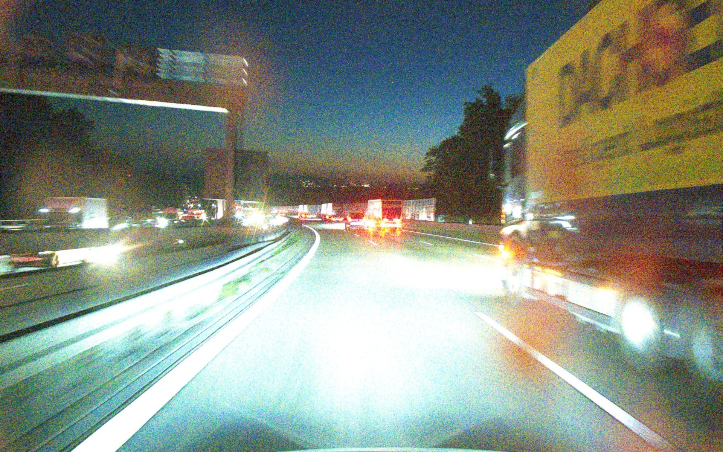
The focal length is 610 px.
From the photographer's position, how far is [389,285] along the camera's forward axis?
48.4 ft

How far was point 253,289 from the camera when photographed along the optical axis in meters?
14.2

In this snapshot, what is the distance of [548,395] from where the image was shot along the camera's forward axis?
17.9 ft

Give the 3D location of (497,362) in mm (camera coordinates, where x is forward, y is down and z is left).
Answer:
(6780, 1484, -1447)

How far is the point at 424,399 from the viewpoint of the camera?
5.27 meters

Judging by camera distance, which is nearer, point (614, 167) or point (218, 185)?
point (614, 167)

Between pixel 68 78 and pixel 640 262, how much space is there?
19442 millimetres

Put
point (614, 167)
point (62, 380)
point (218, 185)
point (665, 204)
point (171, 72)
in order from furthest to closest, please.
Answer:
1. point (218, 185)
2. point (171, 72)
3. point (614, 167)
4. point (665, 204)
5. point (62, 380)

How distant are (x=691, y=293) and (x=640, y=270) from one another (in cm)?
271

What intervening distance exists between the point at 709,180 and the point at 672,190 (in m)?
0.63

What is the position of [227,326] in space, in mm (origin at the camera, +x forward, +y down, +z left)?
(8893, 1452, 2044)

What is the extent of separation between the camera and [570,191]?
27.0ft

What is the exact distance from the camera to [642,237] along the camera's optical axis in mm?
6206

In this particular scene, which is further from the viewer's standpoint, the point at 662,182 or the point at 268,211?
the point at 268,211

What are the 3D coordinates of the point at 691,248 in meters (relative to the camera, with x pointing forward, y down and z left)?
(5.36, 0.22, -2.86)

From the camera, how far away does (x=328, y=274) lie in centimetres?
1793

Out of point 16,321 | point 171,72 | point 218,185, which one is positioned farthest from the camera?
point 218,185

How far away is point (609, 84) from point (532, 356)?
3.11m

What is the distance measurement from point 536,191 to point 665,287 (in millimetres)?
4153

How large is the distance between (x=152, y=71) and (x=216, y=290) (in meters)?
12.0

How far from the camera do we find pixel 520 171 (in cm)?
1102

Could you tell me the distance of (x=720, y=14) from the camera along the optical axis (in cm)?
486

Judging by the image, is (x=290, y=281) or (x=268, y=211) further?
(x=268, y=211)
